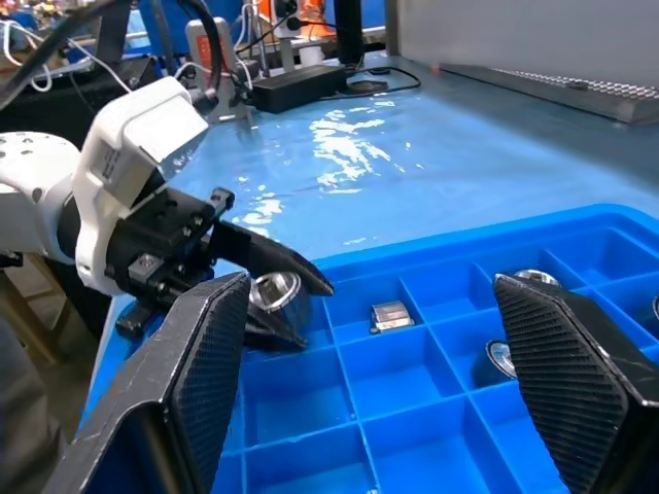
distance from camera to point (563, 475)? In cm, please. Number only.
7.4
What's the distance from my viewpoint to point (354, 130)? In cm, please. Number only.
67.5
From this vantage point, how far off is point (563, 444)? In cm, please. Number only.
7.4
What's the distance to point (313, 410) from the camera position? In cm, please. Number only.
22.1
From this vantage point, how far off is point (275, 108)? In cm, please. Number only.
82.1
